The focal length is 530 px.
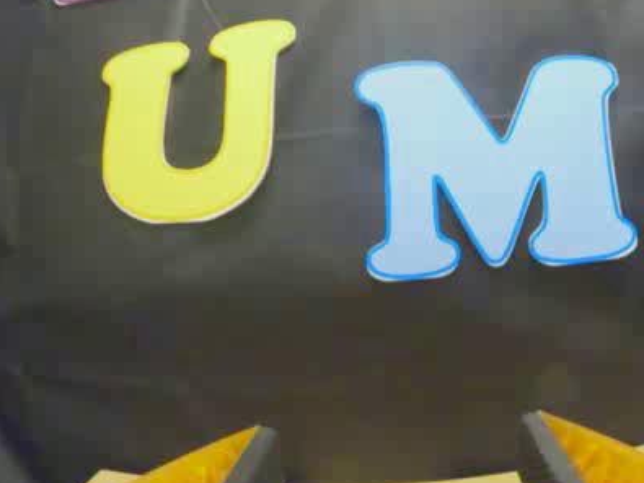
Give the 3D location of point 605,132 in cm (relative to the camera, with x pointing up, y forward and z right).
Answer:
(18.4, 69.7, 43.8)

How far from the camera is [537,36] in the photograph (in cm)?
71.8

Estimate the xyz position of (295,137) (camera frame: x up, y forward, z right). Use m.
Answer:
(0.178, 0.773, -0.042)

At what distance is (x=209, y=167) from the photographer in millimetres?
798

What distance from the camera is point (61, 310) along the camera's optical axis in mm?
853

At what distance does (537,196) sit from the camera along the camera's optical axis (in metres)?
0.73

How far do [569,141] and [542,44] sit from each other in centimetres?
18.9

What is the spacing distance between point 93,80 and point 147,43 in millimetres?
124

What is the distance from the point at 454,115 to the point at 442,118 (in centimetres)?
1.8

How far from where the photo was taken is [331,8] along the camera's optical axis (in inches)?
29.79

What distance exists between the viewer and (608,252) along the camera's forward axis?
0.72 m

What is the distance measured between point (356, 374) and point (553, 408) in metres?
0.34

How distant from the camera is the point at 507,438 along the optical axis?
0.78 meters

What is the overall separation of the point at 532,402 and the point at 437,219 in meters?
0.38

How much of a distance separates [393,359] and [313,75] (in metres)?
0.52

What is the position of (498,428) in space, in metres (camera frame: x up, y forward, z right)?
(-0.364, 0.781, 0.282)

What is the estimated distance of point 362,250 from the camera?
778 millimetres

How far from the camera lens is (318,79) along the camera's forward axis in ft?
2.51
